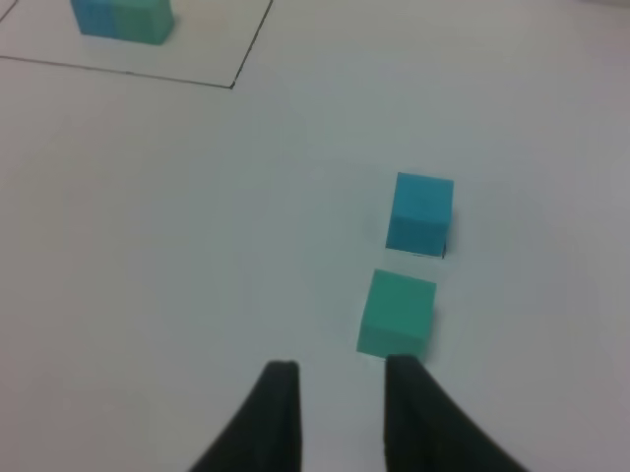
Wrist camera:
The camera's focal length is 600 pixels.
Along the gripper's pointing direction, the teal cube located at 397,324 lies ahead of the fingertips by 0.197 metres.
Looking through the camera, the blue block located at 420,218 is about 0.388 metres away.
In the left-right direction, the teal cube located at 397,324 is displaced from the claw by 0.049 metres right.
